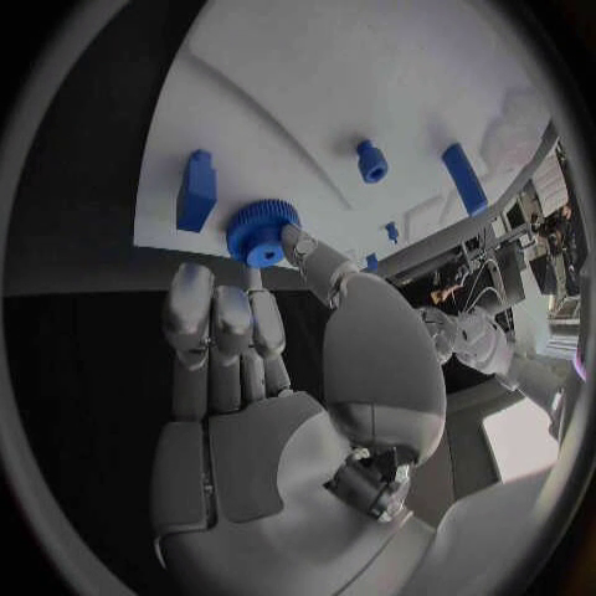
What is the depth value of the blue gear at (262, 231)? approximately 116 millimetres
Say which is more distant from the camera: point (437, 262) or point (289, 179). point (437, 262)
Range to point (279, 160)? approximately 83 millimetres
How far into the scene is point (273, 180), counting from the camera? approximately 95 millimetres
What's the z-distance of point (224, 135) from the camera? approximately 60 millimetres
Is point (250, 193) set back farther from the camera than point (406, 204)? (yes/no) no
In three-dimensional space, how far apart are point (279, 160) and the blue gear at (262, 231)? approximately 43 millimetres
